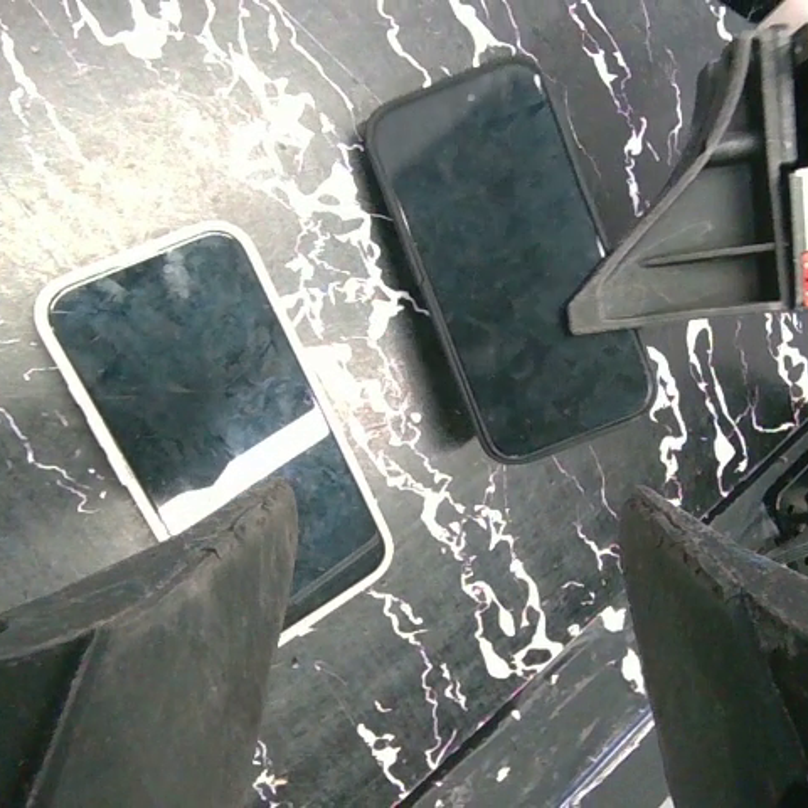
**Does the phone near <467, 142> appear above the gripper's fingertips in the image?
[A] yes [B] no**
A

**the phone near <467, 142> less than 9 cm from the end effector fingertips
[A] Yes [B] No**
B

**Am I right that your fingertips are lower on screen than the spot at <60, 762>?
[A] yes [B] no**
B

